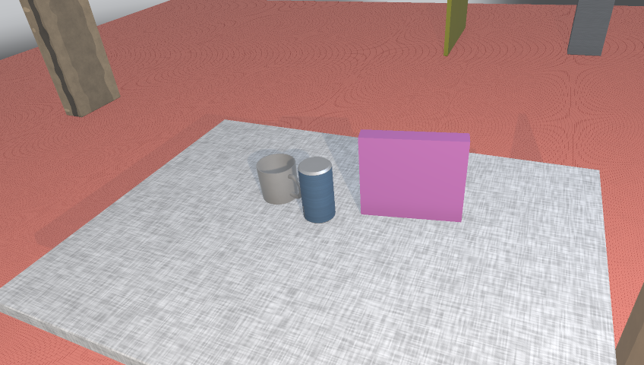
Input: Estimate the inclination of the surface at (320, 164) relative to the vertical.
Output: 90 deg
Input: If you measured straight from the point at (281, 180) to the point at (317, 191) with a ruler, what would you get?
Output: 11 cm
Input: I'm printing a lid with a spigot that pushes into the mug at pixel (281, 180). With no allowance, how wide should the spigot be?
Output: 8 cm
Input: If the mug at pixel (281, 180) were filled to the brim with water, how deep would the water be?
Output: 7 cm
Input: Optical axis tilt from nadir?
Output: 57 deg
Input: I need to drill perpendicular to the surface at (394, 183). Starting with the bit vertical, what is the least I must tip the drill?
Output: 90 deg
